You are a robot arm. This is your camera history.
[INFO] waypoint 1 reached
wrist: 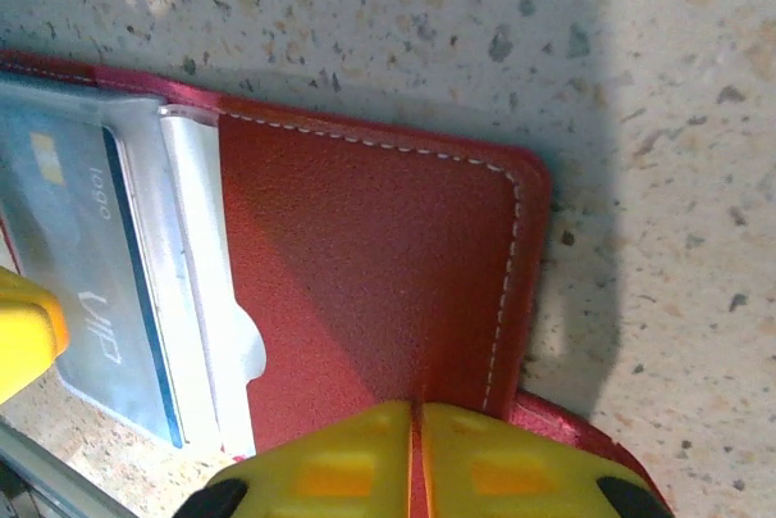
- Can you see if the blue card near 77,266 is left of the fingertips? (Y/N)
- Y
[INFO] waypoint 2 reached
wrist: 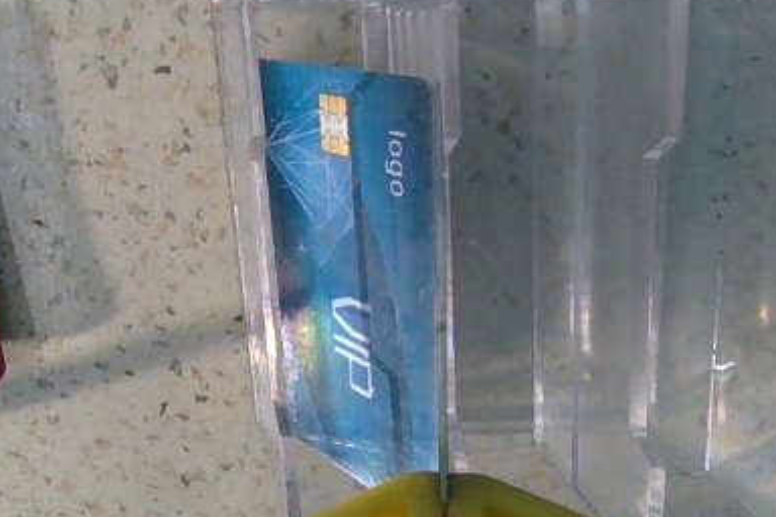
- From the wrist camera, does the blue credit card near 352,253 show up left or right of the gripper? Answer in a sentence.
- To center on the blue credit card near 352,253, the arm must translate left.
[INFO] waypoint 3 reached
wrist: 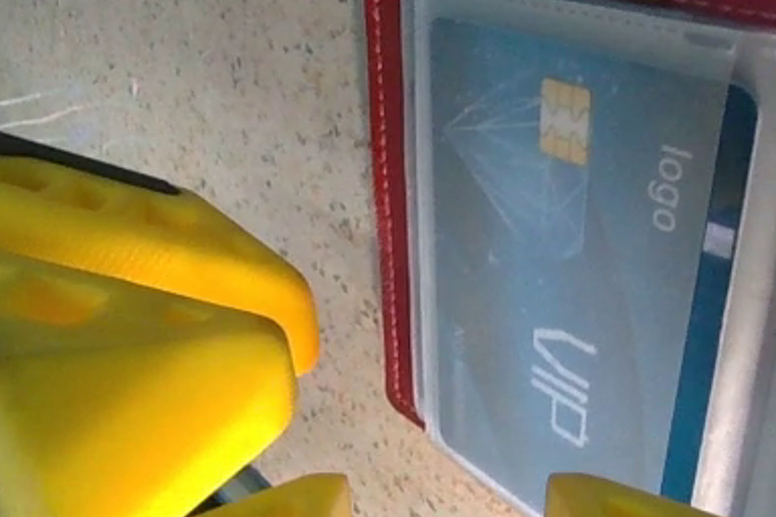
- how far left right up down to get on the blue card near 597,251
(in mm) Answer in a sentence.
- Centering the claw on the blue card near 597,251 means moving it 21 mm to the right and 19 mm up.
